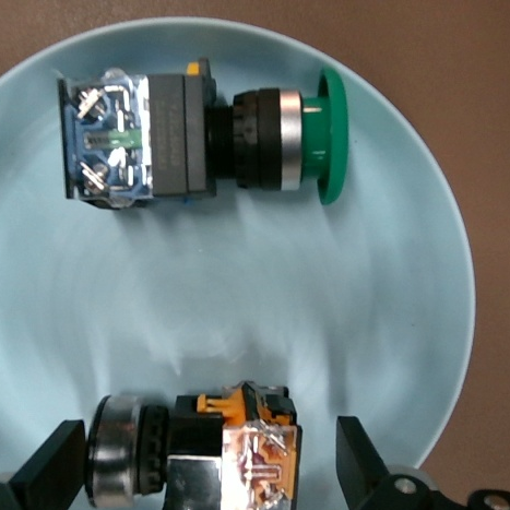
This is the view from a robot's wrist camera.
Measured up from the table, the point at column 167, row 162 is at three centimetres.
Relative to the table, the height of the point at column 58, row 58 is two centimetres.
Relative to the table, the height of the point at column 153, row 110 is three centimetres.
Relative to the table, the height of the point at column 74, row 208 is zero centimetres.
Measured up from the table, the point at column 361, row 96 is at two centimetres.
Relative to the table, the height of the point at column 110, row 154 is three centimetres.
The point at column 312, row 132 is three centimetres above the table.
